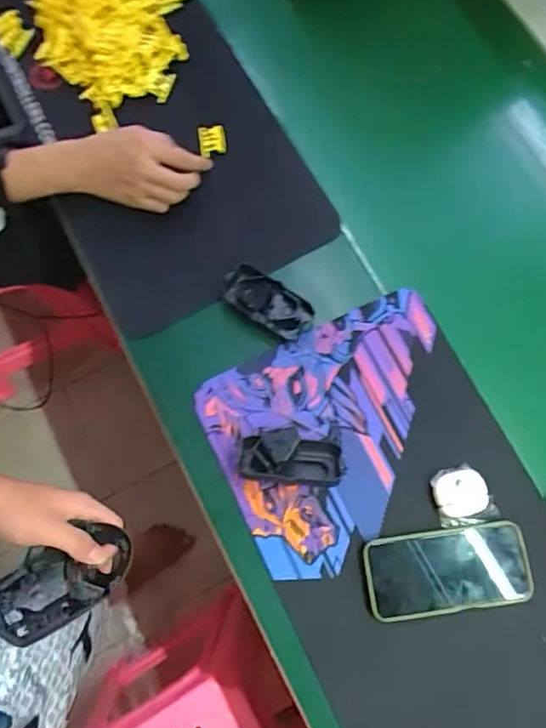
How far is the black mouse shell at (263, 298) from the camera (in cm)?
64.2
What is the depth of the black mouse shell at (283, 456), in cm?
58.6
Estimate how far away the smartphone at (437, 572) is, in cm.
57.1
